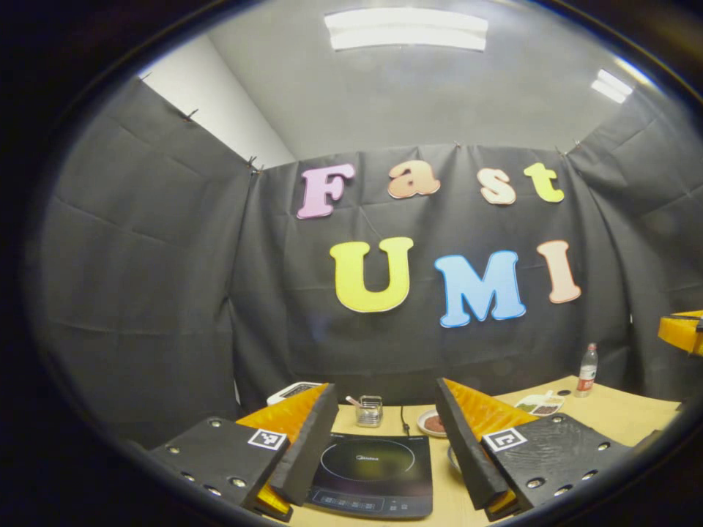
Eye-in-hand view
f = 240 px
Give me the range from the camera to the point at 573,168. 75.0 cm
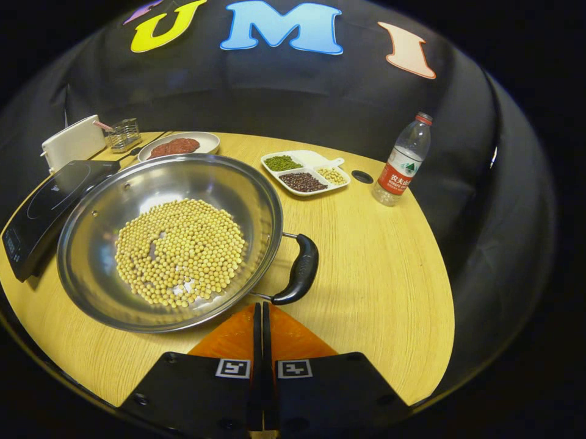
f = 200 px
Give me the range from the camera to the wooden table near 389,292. 23.0 cm
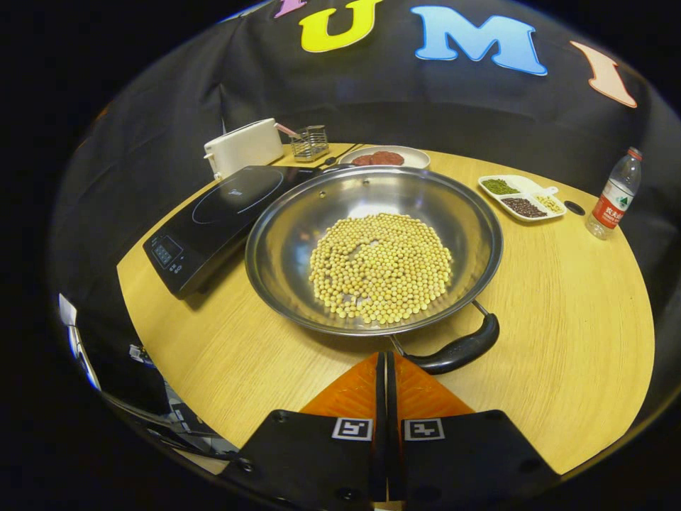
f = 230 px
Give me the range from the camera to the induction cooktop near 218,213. 35.2 cm
